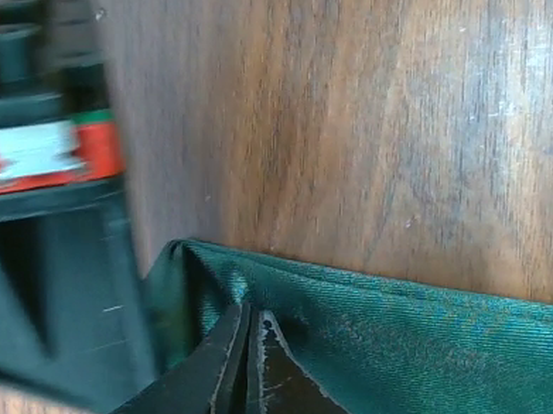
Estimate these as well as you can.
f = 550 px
* **farther target (the point at (296, 199), the point at (450, 7)):** point at (296, 199)
* **measured distance the point at (64, 280) to the point at (176, 119) (centimeters):** 7.0
* **the point at (457, 28) distance from lens (centimeters):** 12.4
* **depth of the point at (79, 54) (centimeters):** 8.2
